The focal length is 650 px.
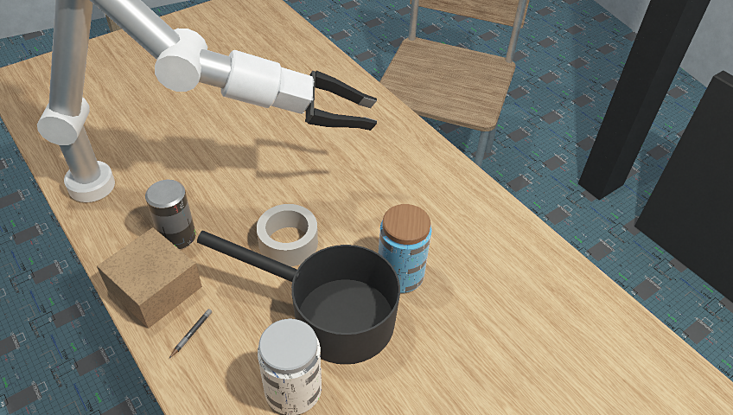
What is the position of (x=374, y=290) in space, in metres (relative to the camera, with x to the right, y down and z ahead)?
(0.014, 0.144, 1.120)

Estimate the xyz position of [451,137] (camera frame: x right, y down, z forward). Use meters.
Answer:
(0.369, -0.302, 2.812)

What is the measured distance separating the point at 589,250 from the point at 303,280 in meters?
1.642

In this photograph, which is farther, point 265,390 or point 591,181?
point 591,181

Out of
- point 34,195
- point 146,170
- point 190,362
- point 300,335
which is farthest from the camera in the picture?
point 34,195

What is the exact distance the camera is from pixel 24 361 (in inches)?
80.38

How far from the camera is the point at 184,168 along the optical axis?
130.9 cm

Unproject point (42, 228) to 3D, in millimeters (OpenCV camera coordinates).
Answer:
(-1199, 78, 2402)

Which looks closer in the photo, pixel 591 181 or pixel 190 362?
pixel 190 362

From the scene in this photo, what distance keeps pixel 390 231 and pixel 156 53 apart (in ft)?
1.452

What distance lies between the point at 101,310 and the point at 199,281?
1251mm

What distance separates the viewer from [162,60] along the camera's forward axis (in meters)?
0.946

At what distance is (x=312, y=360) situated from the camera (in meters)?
0.887

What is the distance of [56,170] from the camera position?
1292 millimetres

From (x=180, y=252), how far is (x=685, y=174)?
71.01 inches

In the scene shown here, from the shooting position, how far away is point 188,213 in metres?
1.130

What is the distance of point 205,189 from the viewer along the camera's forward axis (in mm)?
1271

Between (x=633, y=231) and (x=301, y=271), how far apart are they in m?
1.833

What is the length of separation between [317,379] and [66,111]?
0.618 m

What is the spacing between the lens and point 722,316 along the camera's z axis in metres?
2.242

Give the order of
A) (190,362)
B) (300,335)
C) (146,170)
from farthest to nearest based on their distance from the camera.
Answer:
(146,170), (190,362), (300,335)

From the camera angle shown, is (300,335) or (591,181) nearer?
(300,335)

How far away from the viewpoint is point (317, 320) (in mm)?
1077
